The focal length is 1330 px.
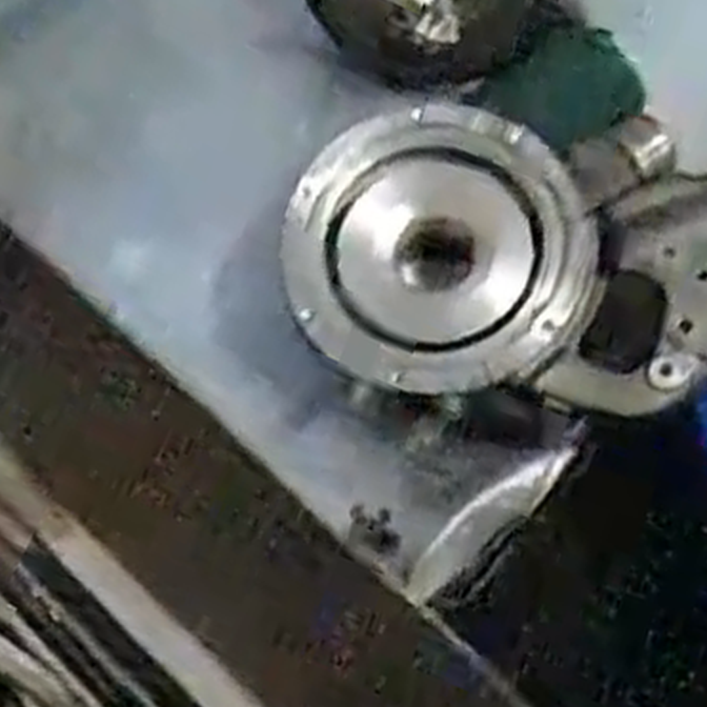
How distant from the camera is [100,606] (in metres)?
0.536

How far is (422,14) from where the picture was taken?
0.592 meters

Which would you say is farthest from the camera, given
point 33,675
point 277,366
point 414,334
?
point 277,366

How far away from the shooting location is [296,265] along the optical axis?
1.899 ft

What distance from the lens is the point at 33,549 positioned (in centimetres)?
54.1

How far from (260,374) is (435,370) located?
0.410ft

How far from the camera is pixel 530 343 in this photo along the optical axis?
22.17 inches

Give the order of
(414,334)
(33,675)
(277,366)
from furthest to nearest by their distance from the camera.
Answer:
(277,366)
(414,334)
(33,675)

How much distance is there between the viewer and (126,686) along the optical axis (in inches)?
20.59

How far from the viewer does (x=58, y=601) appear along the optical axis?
53.4 centimetres

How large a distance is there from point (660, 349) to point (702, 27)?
0.210 meters

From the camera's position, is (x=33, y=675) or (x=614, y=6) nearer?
(x=33, y=675)

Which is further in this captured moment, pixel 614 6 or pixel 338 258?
pixel 614 6

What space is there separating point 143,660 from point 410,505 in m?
0.140

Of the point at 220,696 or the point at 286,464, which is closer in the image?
the point at 220,696

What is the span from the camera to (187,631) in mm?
541

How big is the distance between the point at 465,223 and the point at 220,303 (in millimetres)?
148

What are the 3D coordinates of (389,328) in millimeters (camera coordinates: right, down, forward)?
(16, -11, 575)

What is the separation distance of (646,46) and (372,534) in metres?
0.286

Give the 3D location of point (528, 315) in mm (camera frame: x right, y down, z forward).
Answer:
(76, -16, 568)

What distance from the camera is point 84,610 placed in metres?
0.535

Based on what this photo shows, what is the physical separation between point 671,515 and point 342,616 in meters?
0.143

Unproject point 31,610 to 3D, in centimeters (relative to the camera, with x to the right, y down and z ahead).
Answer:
(-12.4, 9.9, 53.2)
